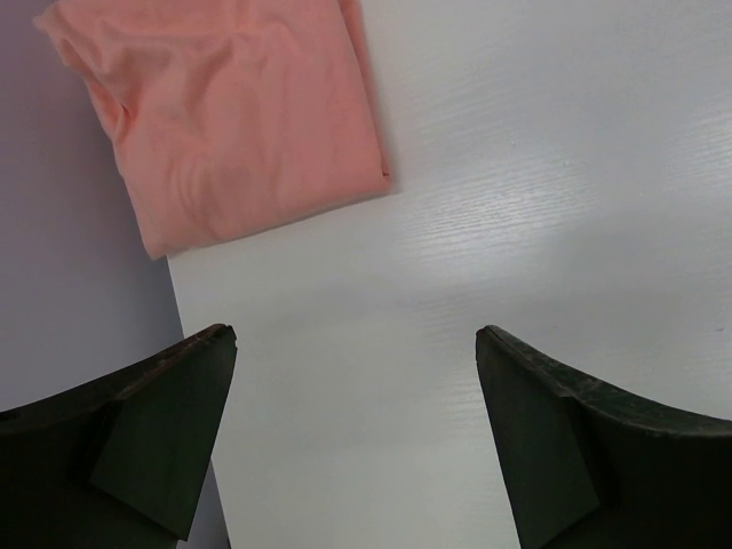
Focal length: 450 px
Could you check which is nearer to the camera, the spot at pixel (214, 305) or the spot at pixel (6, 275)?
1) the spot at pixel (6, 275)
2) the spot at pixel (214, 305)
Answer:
1) the spot at pixel (6, 275)
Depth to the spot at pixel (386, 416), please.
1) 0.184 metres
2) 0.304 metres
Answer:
2) 0.304 metres
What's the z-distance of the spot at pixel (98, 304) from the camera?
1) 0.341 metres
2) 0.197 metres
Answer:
1) 0.341 metres
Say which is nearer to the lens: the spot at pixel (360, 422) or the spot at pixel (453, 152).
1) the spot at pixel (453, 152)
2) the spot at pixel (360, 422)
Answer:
1) the spot at pixel (453, 152)
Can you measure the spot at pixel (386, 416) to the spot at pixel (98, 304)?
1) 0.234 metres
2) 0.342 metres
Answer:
1) 0.234 metres
